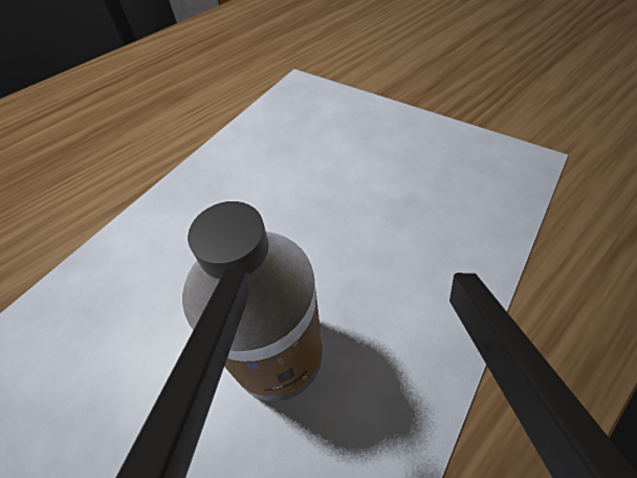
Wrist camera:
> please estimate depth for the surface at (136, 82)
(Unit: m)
0.481m
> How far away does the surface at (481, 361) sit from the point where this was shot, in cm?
25.5cm
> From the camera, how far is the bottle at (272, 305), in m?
0.157m
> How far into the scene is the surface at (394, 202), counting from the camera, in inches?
13.3in
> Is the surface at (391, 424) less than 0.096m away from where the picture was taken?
no
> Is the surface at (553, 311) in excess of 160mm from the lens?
yes
